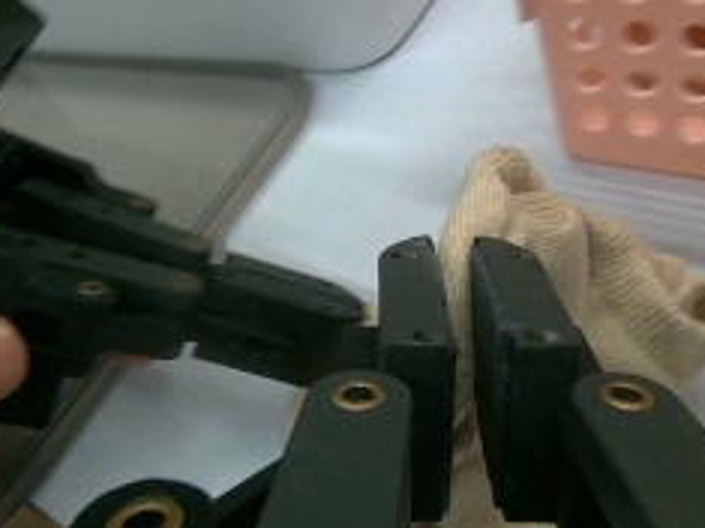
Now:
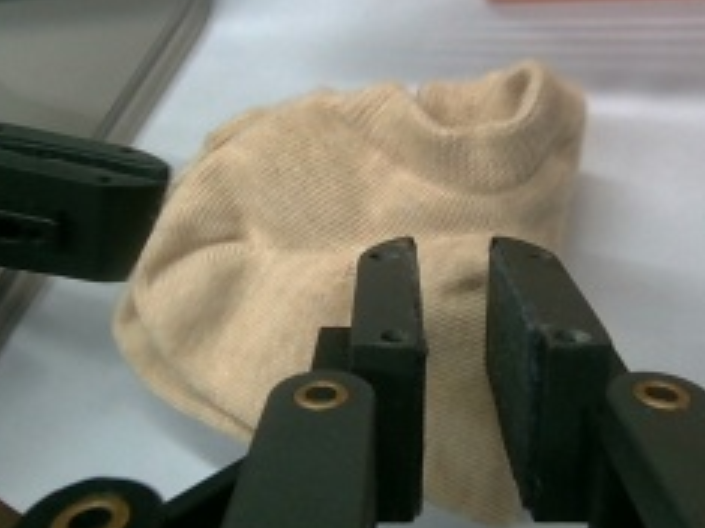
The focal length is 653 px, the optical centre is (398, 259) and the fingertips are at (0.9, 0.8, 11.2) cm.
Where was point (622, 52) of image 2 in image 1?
[689, 226]
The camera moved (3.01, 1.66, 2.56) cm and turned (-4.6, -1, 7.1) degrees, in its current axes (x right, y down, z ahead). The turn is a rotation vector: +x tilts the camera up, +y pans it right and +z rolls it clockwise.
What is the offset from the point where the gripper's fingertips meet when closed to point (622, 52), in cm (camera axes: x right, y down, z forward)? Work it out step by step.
Match in image 1: (689, 226)
Lens distortion: small
Corrected for the turn = (689, 226) rotated by (4.6, 1, -7.1) degrees = (696, 136)
Disparity in y = 136 − 52 = 84 px
Pixels from centre = 136 − 259 = -123 px
Depth = (focal length × move down − pixels from centre × move ahead) ÷ disparity = (653 × 1.66 − (-123) × 2.56) ÷ 84 = (1083.98 − (-314.88)) ÷ 84 = 1398.86 ÷ 84 = 16.7 cm
Right of the camera = (x − centre x) × depth ÷ focal length = (622 − 398) × 16.7 ÷ 653 = 5.7 cm
Down from the camera = (y − centre y) × depth ÷ focal length = (52 − 259) × 16.7 ÷ 653 = -5.3 cm
Offset = (right, down, depth) − fingertips = (5.7, -5.3, 16.7) − (0.9, 0.8, 11.2) = (4.8, -6.1, 5.5) cm
Is that point where the fingertips would close? no
